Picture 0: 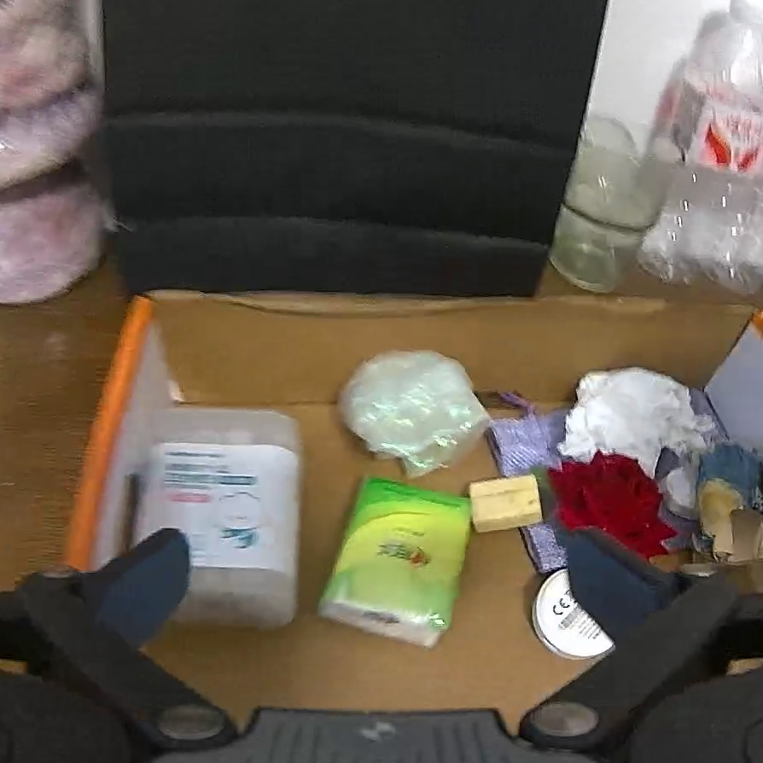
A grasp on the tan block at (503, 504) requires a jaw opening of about 3 centimetres.
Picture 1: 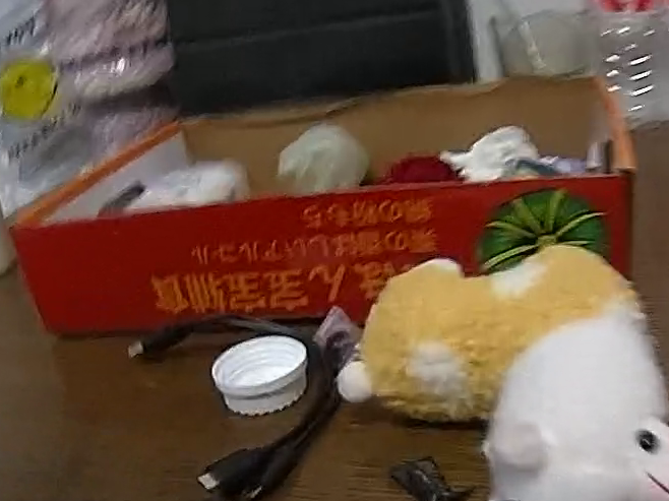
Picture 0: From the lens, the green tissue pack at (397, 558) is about 25 centimetres away.
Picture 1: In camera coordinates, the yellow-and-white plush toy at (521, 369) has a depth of 23 centimetres.
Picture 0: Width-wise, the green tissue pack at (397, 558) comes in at 5 centimetres.
